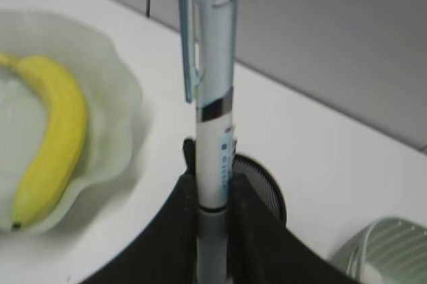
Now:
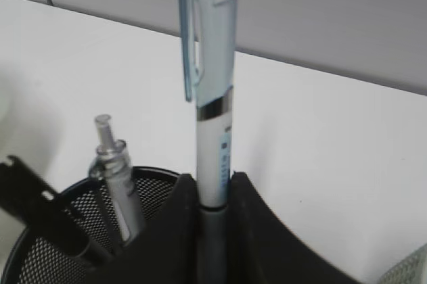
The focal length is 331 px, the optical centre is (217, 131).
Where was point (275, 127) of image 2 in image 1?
[284, 137]
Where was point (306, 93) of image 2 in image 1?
[307, 118]
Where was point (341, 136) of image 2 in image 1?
[324, 151]
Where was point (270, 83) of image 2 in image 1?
[284, 107]
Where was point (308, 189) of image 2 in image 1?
[299, 180]
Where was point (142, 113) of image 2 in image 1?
hidden
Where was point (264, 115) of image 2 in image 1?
[278, 128]
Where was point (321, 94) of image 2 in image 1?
[316, 121]
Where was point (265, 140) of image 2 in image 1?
[277, 144]
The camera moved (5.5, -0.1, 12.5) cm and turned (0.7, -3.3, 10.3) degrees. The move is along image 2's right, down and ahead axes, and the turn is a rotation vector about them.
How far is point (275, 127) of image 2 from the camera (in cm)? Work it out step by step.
Match in image 1: (284, 137)
Lens distortion: small
Without the rotation = (284, 137) rotated by (-0.7, 3.3, -10.3) degrees = (304, 127)
Shift in x = 304 - 275 = 29 px
Pixels from centre = 304 - 217 = 87 px
Depth = (focal length * move right - pixels from centre * move ahead) / shift = (331 * 5.5 - 87 * 12.5) / 29 = (1820.5 - 1087.5) / 29 = 733 / 29 = 25.3 cm
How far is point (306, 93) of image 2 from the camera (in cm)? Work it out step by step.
Match in image 1: (307, 118)
Lens distortion: small
Without the rotation = (307, 118) rotated by (-0.7, 3.3, -10.3) degrees = (324, 104)
Shift in x = 324 - 306 = 18 px
Pixels from centre = 324 - 217 = 107 px
Depth = (focal length * move right - pixels from centre * move ahead) / shift = (331 * 5.5 - 107 * 12.5) / 18 = (1820.5 - 1337.5) / 18 = 483 / 18 = 26.8 cm
